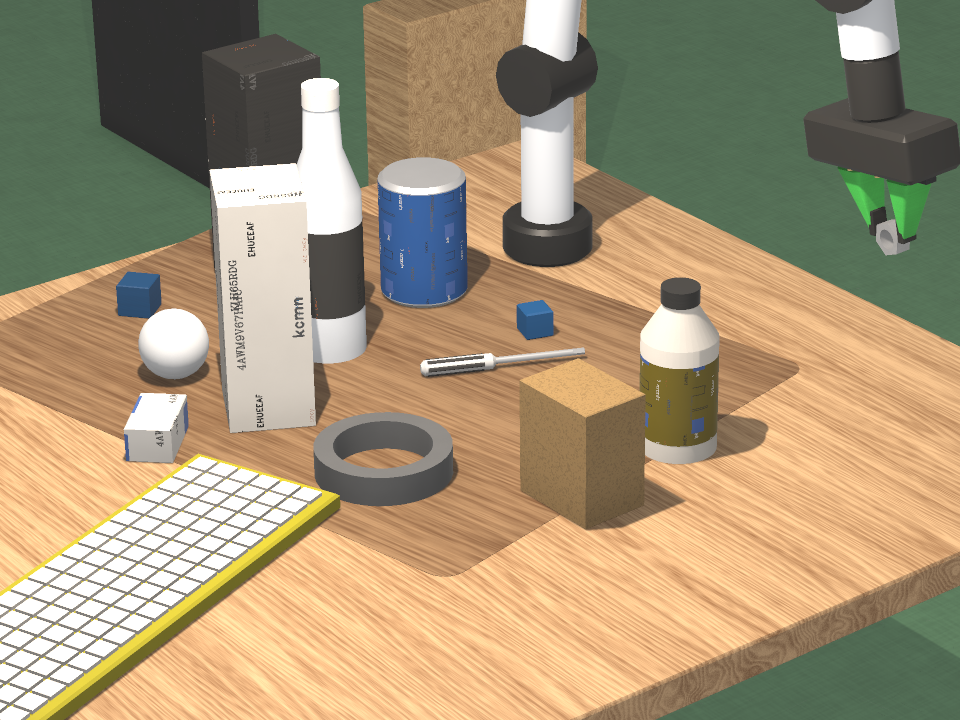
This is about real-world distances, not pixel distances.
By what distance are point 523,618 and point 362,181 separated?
8.355ft

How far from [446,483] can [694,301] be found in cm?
23.1

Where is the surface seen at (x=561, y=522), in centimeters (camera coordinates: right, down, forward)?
(6.0, 12.0, 223.0)

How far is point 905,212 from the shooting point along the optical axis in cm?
237.6

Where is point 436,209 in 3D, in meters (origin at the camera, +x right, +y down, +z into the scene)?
(-0.036, -0.125, 2.517)

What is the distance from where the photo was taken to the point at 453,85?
4214mm

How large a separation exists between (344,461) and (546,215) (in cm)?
43.8

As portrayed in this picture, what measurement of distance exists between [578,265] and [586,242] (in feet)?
0.071

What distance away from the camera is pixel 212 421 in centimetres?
238.0

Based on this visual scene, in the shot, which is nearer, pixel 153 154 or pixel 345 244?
pixel 345 244

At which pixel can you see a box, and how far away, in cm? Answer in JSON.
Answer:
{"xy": [263, 297], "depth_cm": 231.3}

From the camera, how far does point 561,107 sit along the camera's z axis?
2.581 meters

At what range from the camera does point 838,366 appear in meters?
2.452

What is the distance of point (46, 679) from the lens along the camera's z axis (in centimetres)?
201.5

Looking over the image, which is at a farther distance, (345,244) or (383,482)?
(345,244)

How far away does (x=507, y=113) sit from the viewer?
4.293 meters

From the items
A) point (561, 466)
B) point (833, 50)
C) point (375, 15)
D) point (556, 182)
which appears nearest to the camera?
point (561, 466)

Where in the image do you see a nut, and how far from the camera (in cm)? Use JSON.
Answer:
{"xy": [889, 238], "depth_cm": 242.6}

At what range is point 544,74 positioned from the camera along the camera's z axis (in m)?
2.546
